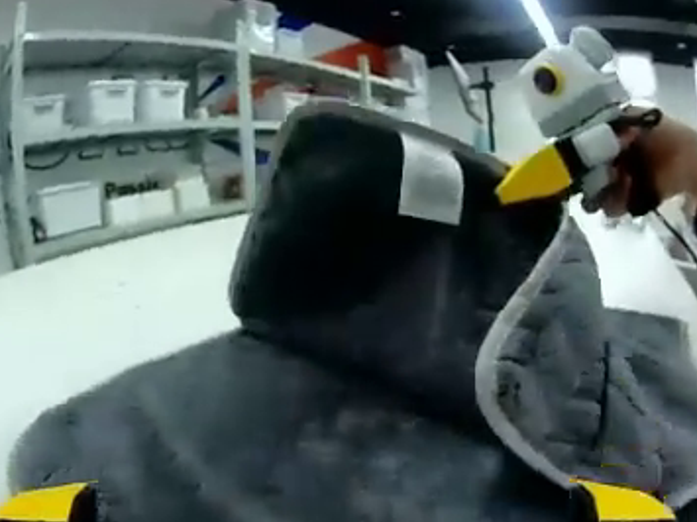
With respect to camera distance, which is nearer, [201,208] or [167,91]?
[167,91]

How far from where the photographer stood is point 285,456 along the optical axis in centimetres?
16.3

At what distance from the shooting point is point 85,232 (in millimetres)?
1986

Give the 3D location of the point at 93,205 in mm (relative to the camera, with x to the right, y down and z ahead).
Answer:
(-1449, -361, 2057)

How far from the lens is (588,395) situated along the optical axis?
147mm

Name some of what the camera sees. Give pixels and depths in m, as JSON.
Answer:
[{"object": "grey plush towel", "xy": [338, 507], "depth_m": 0.133}, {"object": "white label", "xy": [430, 183], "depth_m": 0.208}]

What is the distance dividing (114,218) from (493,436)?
8.215ft

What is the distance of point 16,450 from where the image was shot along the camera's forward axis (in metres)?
0.150

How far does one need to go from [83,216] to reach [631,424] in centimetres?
250.3

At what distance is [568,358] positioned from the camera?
0.507 feet

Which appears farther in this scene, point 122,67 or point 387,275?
point 122,67

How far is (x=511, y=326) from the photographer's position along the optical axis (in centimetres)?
16.0

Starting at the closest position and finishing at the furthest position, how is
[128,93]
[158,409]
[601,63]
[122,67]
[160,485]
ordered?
[160,485], [158,409], [601,63], [128,93], [122,67]

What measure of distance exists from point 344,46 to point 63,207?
3950 mm

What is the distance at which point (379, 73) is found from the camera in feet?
16.788

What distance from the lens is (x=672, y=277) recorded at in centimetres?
42.8

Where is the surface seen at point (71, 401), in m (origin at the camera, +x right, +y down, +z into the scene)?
(-0.170, 0.082, 0.204)

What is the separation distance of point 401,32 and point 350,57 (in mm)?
779
